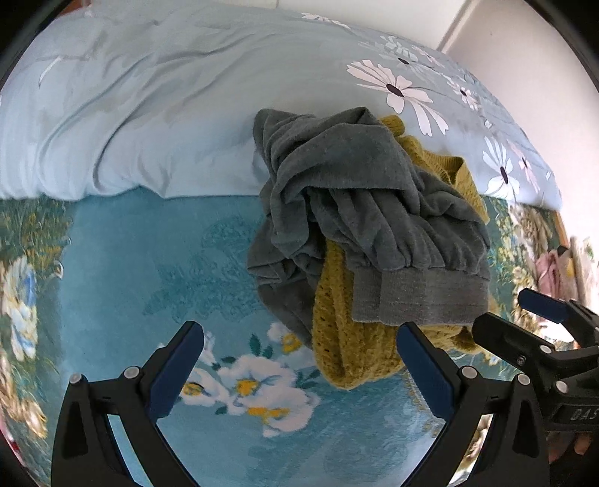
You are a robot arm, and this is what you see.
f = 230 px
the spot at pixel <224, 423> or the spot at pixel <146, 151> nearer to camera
the spot at pixel <224, 423>

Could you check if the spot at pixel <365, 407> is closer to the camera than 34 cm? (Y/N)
Y

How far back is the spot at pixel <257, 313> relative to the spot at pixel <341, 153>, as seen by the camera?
approximately 8.1 cm

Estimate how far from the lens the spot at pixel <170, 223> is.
approximately 24.9 cm

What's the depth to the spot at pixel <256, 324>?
approximately 23.1 cm

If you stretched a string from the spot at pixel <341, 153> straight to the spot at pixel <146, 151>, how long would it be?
approximately 23.9 cm

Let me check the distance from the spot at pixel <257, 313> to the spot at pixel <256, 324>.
approximately 1.1 cm

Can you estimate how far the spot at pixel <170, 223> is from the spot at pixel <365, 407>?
approximately 31.5 cm

